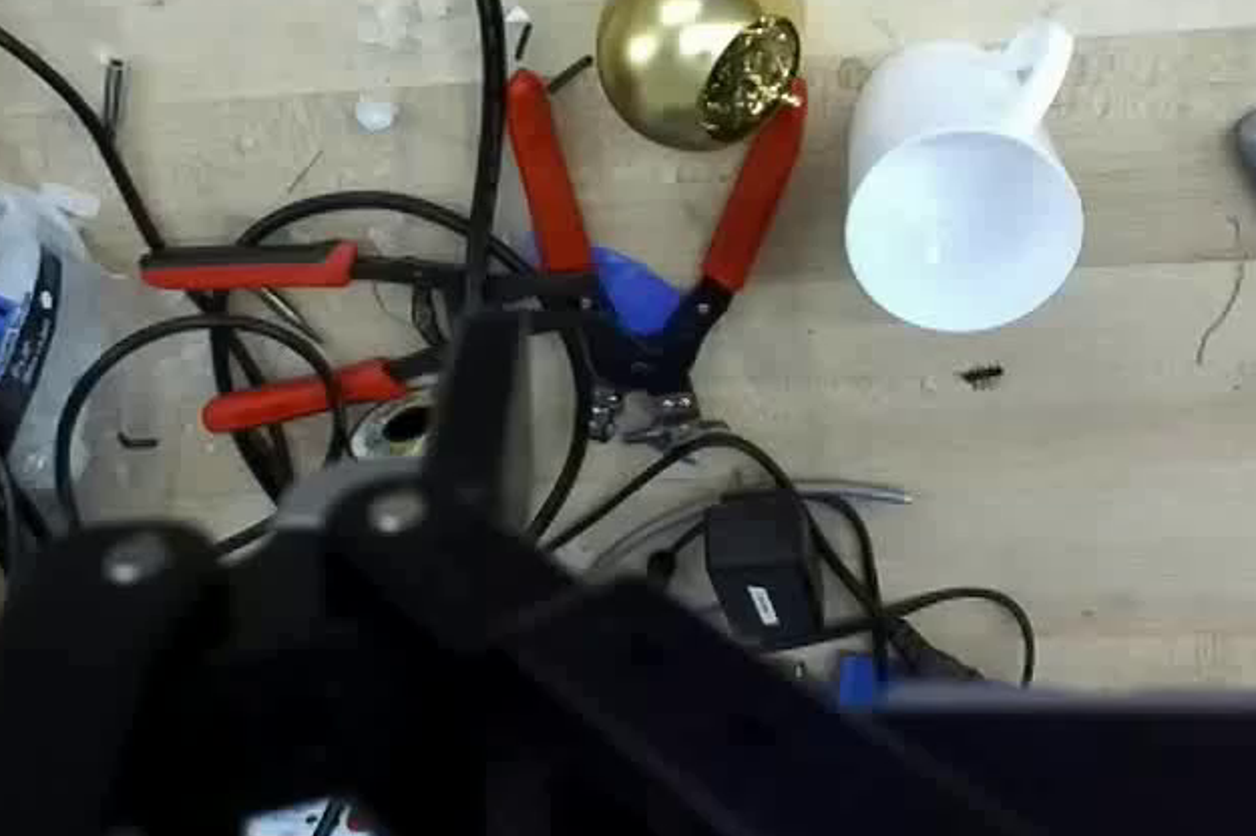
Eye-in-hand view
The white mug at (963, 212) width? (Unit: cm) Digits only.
6.5
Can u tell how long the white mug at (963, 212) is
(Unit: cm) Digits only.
10.0
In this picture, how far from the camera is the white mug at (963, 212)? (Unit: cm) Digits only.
45.8
